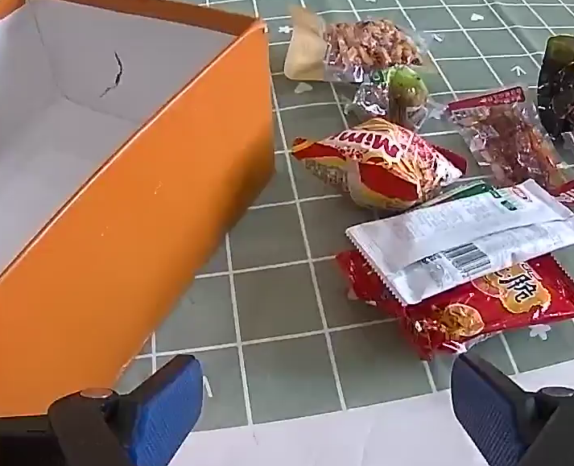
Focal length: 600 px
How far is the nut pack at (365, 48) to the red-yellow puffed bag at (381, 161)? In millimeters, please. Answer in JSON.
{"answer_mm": 146}

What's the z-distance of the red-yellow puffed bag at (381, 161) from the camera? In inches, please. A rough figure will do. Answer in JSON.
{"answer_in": 13}

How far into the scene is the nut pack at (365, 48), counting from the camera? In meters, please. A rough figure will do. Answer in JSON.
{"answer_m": 0.44}

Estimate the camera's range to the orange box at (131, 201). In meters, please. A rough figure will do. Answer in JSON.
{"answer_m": 0.27}

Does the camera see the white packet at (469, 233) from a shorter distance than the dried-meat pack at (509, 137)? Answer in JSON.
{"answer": true}

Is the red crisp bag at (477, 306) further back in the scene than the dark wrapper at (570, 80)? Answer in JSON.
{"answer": false}

